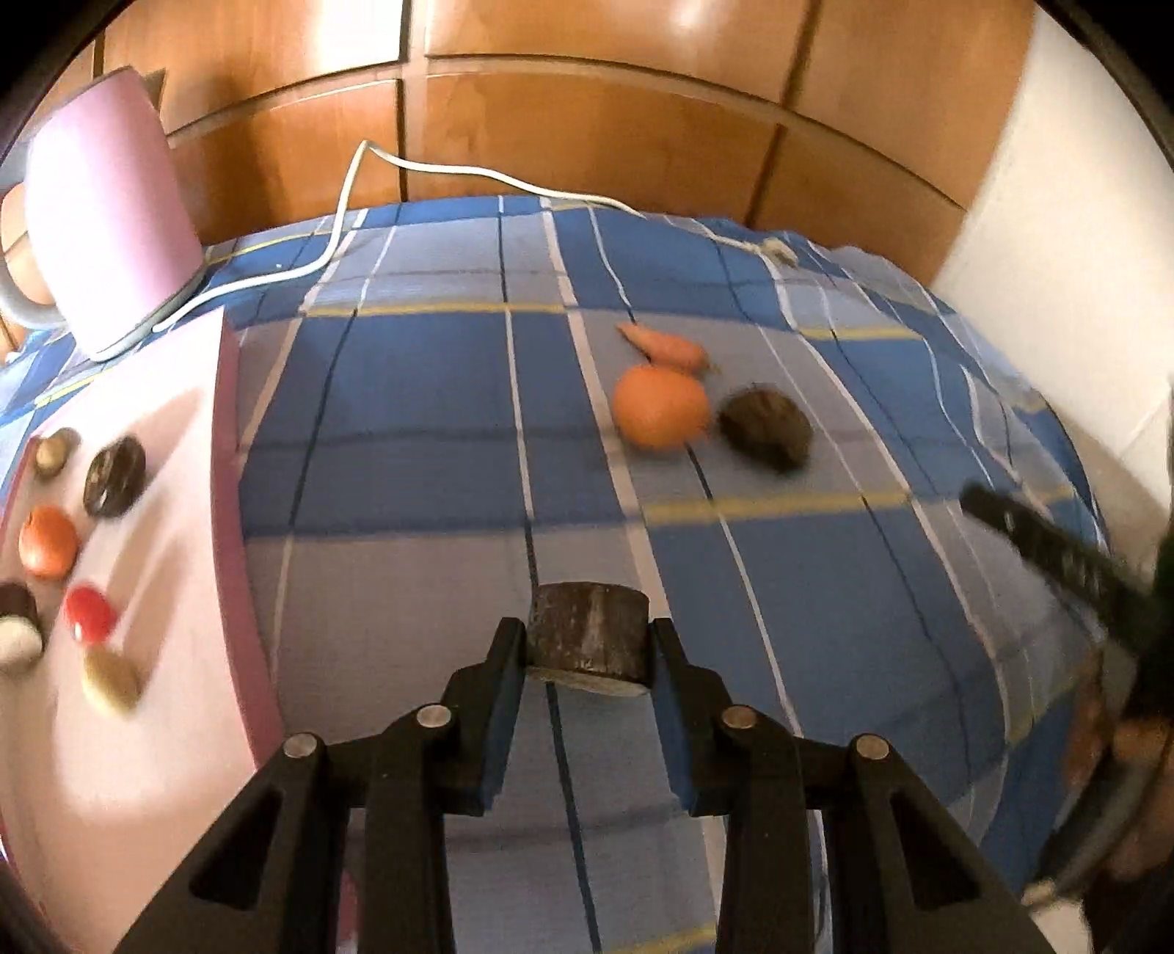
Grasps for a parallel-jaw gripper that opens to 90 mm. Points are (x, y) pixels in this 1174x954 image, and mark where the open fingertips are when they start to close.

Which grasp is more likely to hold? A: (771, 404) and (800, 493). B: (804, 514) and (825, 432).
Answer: A

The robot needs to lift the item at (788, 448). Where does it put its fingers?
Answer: [[698, 406], [820, 465]]

